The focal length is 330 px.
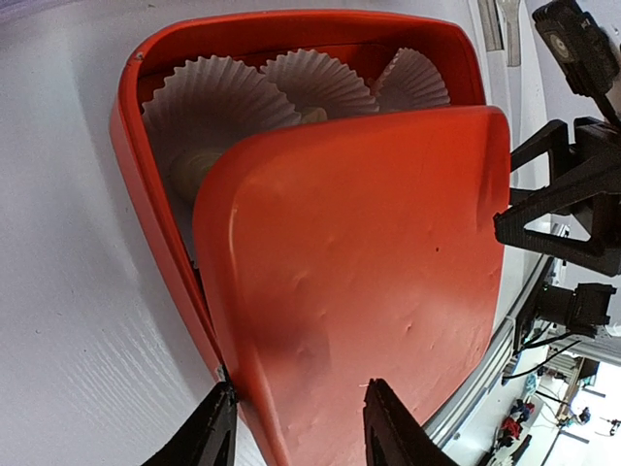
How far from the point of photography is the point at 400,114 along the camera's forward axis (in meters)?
0.11

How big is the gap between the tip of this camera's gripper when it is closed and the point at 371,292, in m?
0.04

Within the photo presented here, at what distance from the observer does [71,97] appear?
0.10 metres

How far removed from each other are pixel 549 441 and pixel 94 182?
138.85 inches

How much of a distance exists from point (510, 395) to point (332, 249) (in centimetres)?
66.8

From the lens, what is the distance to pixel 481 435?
452 mm

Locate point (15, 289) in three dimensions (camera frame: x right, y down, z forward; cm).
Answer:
(-11.3, 2.5, 9.5)

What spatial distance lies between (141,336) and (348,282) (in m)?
0.10

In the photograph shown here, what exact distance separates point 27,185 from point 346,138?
0.12 m

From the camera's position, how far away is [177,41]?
0.284 ft

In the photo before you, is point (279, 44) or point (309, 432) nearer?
point (309, 432)

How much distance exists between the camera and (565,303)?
0.40 m

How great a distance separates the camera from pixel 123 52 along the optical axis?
10.8 centimetres

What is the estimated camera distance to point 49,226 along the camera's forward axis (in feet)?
0.34

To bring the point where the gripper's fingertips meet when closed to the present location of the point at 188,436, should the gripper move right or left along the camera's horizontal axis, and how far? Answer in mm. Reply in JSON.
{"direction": "left", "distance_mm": 26}

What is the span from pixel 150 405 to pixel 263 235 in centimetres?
12.2

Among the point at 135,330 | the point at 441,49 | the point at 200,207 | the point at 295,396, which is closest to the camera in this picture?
the point at 200,207

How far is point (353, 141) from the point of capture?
3.58 inches

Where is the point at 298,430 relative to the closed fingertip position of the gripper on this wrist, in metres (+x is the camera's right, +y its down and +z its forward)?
(-0.001, 0.017, 0.006)

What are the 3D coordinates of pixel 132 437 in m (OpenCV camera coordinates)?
(-0.086, 0.107, 0.130)

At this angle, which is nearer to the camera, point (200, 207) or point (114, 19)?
point (200, 207)

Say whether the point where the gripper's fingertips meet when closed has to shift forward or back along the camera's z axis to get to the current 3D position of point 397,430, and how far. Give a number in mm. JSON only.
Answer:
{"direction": "back", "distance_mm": 28}

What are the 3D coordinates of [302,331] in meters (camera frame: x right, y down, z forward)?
(0.000, 0.030, 0.091)

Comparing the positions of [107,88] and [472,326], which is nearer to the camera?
[107,88]

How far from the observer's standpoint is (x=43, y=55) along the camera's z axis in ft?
0.29

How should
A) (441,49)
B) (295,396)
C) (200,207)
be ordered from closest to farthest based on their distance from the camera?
(200,207)
(295,396)
(441,49)

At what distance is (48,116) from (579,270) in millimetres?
822
